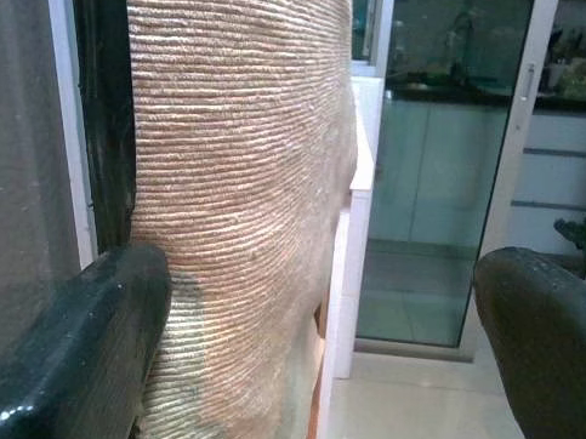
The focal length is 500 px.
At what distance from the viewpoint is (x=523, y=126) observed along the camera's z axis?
119.0cm

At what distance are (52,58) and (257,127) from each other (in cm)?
4.6

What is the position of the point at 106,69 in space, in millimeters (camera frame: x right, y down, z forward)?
(-38, -30, 98)

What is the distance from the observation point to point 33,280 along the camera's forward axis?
0.110 metres

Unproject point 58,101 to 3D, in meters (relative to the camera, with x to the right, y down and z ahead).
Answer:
(-0.049, -0.025, 0.102)

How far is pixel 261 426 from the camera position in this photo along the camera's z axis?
16.1 centimetres

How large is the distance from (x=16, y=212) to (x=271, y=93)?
2.51 inches

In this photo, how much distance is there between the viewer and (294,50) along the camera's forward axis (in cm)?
12.4

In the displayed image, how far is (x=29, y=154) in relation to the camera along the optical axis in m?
0.102

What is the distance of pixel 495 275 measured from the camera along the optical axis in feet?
0.318

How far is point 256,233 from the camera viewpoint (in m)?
0.129

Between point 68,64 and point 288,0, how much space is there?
52mm

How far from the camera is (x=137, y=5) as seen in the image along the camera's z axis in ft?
0.303

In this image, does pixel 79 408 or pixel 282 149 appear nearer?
pixel 79 408

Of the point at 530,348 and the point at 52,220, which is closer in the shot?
the point at 530,348

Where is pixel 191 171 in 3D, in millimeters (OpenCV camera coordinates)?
(-23, -11, 109)

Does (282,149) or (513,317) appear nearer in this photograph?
(513,317)

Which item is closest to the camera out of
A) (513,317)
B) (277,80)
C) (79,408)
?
(79,408)

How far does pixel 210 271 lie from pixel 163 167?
0.029 metres

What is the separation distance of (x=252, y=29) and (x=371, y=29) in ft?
3.458

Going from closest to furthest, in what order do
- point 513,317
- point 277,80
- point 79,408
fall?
1. point 79,408
2. point 513,317
3. point 277,80

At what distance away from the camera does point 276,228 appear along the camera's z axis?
137mm
